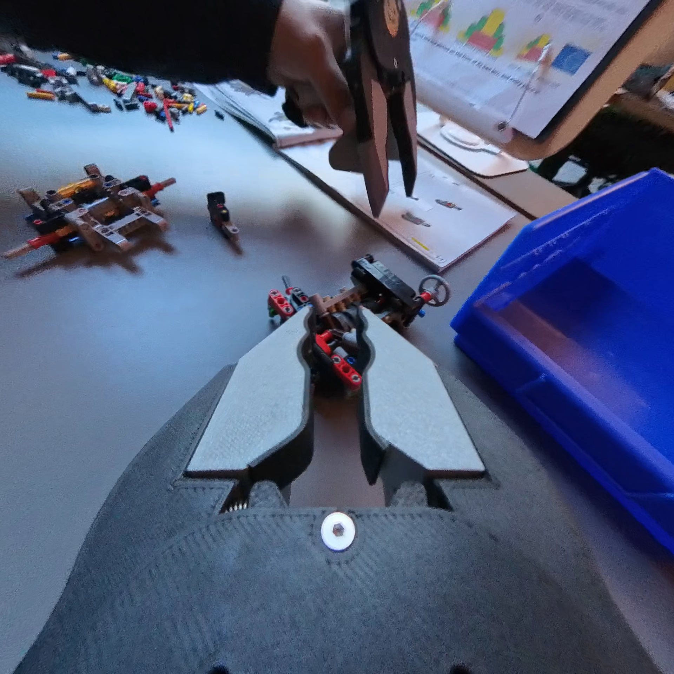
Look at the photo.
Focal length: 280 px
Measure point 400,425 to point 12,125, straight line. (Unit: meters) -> 0.460 m
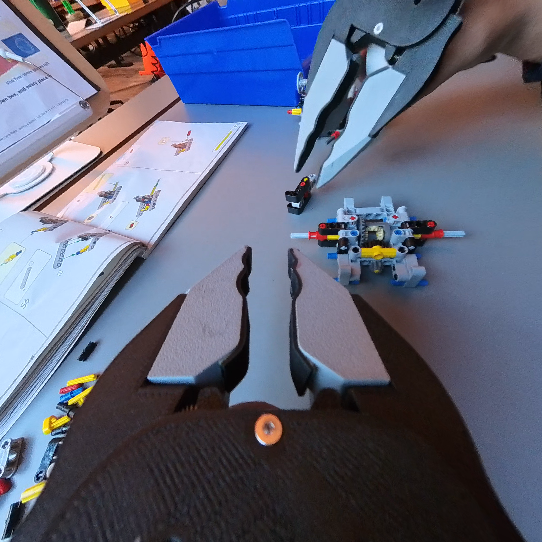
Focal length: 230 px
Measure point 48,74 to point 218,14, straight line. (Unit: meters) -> 0.364 m
